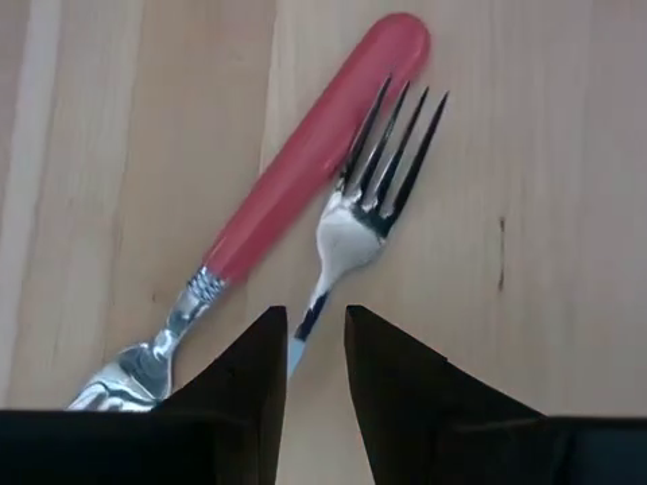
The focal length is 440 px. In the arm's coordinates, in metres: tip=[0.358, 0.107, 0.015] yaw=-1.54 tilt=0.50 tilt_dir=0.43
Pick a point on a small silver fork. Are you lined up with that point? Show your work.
Small silver fork: pixel (370, 202)
Where the gripper would land: (323, 317)
Error right in the picture: about 0.015 m
Error up in the picture: about 0.035 m
Picture right, in the arm's axes = (cos(yaw), sin(yaw)) = (cos(-1.54), sin(-1.54)) = (0.031, -1.000)
Picture up, in the arm's axes = (-sin(yaw), cos(yaw)) = (1.000, 0.031)
Move = error right * picture right + error up * picture up = 0.015 * (0.031, -1.000) + 0.035 * (1.000, 0.031) = (0.035, -0.014) m
Target = tip + move = (0.358, 0.107) + (0.035, -0.014) = (0.393, 0.093) m
Distance to move = sqrt(0.035^2 + (-0.014)^2) = 0.038 m
Lined up (within 0.02 m)? 0.038 >= 0.02, so no
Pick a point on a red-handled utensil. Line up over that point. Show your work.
Red-handled utensil: pixel (302, 154)
Where the gripper would land: (323, 317)
Error right in the picture: about -0.005 m
Error up in the picture: about 0.048 m
Picture right, in the arm's axes = (cos(yaw), sin(yaw)) = (cos(-1.54), sin(-1.54)) = (0.031, -1.000)
Picture up, in the arm's axes = (-sin(yaw), cos(yaw)) = (1.000, 0.031)
Move = error right * picture right + error up * picture up = -0.005 * (0.031, -1.000) + 0.048 * (1.000, 0.031) = (0.048, 0.006) m
Target = tip + move = (0.358, 0.107) + (0.048, 0.006) = (0.406, 0.113) m
Distance to move = sqrt(0.048^2 + 0.006^2) = 0.048 m
Already lined up (within 0.02 m)? 0.048 >= 0.02, so no
